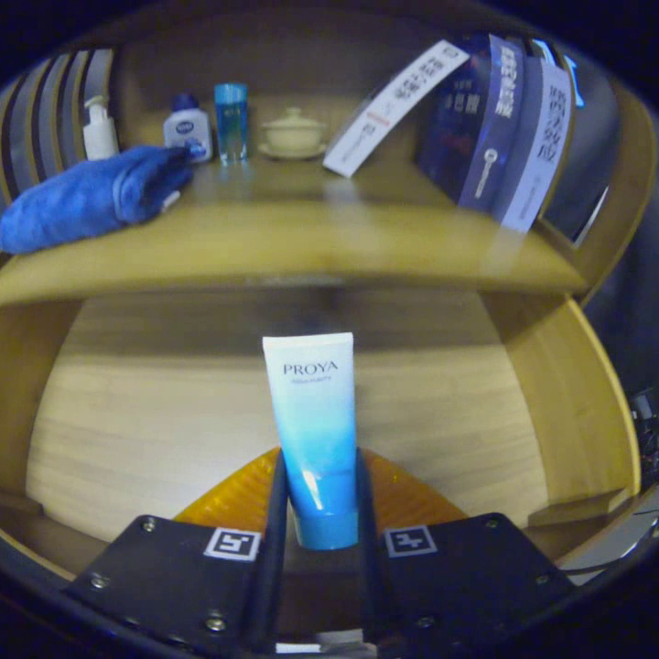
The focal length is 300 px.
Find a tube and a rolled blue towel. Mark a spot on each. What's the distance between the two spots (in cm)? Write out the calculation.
Tube: pixel (311, 413), depth ~ 12.1 cm
Rolled blue towel: pixel (91, 199), depth ~ 13.9 cm
Offset across the image ~ 21.8 cm
Depth offset = 13.9 - 12.1 = 1.8 cm
Total distance = sqrt(offset across the image**2 + depth offset**2) = sqrt(21.8**2 + 1.8**2) = 21.9 cm
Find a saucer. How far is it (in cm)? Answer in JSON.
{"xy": [293, 155], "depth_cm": 28.0}
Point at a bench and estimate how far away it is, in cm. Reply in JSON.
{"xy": [279, 243], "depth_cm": 17.4}
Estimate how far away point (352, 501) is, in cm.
12.1
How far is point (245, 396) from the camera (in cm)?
22.8
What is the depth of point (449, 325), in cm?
27.8
